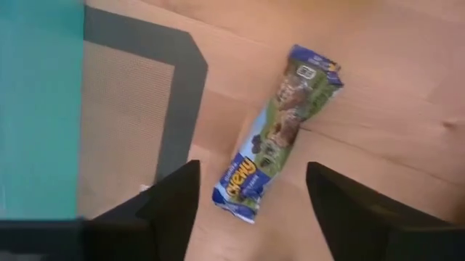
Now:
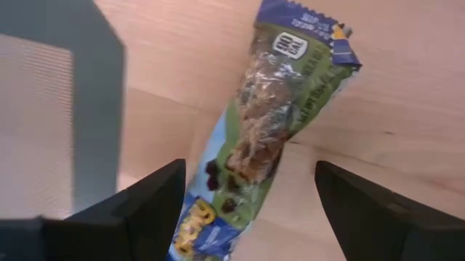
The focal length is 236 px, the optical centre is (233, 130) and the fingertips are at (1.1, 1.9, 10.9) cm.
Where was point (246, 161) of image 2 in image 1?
[278, 135]
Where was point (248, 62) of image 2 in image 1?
[282, 79]
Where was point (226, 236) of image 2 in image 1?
[261, 182]
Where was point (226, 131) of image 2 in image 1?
[267, 116]
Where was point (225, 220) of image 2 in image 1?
[262, 171]
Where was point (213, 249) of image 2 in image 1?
[251, 192]
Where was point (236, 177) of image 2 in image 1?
[271, 144]
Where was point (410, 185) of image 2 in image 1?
[377, 161]
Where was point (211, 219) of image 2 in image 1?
[253, 170]
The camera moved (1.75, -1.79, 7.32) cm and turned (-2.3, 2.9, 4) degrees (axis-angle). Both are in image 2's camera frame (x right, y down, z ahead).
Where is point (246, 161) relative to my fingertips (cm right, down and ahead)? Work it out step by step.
Match in image 1: (278, 135)
Lens distortion: small
Without the rotation = (278, 135) rotated by (2.3, -2.9, -4) degrees = (266, 123)
Shift in y = 123 - 161 = -38 px
Pixels from centre = 123 - 130 = -7 px
Depth = (focal length · move down - pixels from centre · move ahead) / shift = (236 · (-1.79) - (-7) · 7.32) / (-38) = (-422.44 - (-51.24)) / (-38) = -371.2 / (-38) = 9.8 cm
Right of the camera = (x - centre x) · depth / focal length = (246 - 233) · 9.8 / 236 = 0.5 cm
Down from the camera = (y - centre y) · depth / focal length = (161 - 130) · 9.8 / 236 = 1.3 cm
From the fingertips = (right, down, depth) - fingertips = (0.5, 1.3, 9.8) - (1.1, 1.9, 10.9) = (-0.6, -0.6, -1.1) cm
Between the fingers? yes
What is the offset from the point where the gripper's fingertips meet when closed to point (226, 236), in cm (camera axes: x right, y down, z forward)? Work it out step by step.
Match in image 1: (261, 182)
Lens distortion: small
Without the rotation = (261, 182) rotated by (2.3, -2.9, -4) degrees = (252, 170)
Shift in y = 170 - 236 = -66 px
Pixels from centre = 170 - 130 = 40 px
Depth = (focal length · move down - pixels from centre · move ahead) / shift = (236 · (-1.79) - 40 · 7.32) / (-66) = (-422.44 - 292.8) / (-66) = -715.24 / (-66) = 10.8 cm
Right of the camera = (x - centre x) · depth / focal length = (226 - 233) · 10.8 / 236 = -0.3 cm
Down from the camera = (y - centre y) · depth / focal length = (236 - 130) · 10.8 / 236 = 4.9 cm
From the fingertips = (right, down, depth) - fingertips = (-0.3, 4.9, 10.8) - (1.1, 1.9, 10.9) = (-1.4, 3.0, -0.1) cm
Between the fingers? no
